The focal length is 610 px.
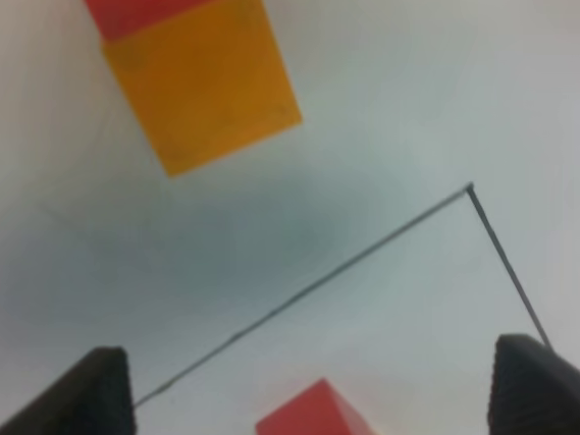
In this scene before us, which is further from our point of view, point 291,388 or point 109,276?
point 291,388

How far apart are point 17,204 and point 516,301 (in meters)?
0.219

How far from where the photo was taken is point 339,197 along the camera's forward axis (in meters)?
0.233

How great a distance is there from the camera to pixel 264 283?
0.795ft

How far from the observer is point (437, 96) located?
0.735 feet

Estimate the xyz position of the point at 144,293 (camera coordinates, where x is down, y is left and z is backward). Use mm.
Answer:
(28, 54, -228)

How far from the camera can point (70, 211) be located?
203 mm

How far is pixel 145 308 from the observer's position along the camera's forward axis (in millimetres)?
231

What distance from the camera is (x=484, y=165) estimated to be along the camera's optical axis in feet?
0.808

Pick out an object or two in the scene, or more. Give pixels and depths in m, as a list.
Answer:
- orange cube (201,80): 0.155 m

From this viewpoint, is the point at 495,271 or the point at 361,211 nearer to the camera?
the point at 361,211

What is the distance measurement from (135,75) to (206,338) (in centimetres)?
12.8

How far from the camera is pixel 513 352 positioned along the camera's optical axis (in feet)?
0.351

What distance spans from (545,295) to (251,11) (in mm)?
214

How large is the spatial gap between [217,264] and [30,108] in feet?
0.282

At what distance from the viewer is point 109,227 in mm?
210

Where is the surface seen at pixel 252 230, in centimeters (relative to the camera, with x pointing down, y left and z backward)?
(0.5, 1.4, -22.9)

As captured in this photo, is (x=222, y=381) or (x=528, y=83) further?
(x=222, y=381)
